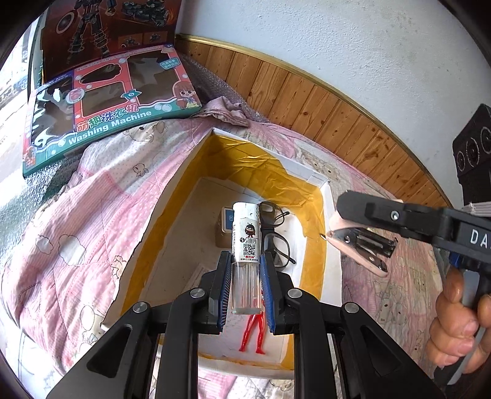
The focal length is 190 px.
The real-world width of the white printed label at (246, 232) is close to 19 mm.
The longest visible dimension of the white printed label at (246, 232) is 30 mm.
